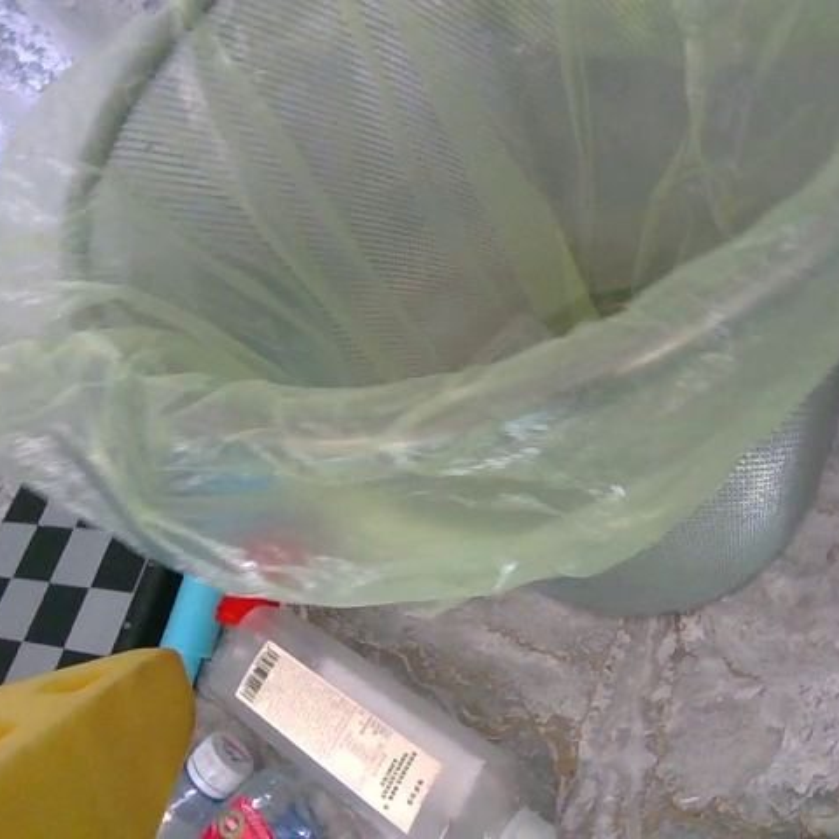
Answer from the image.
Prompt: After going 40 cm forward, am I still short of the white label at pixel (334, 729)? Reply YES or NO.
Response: NO

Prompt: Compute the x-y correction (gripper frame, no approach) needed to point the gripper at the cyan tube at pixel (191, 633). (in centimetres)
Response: left: 20.9, down: 23.3

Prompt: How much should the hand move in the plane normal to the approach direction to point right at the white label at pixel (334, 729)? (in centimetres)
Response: left: 9.3, down: 21.1

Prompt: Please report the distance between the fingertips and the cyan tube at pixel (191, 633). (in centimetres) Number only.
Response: 40.8

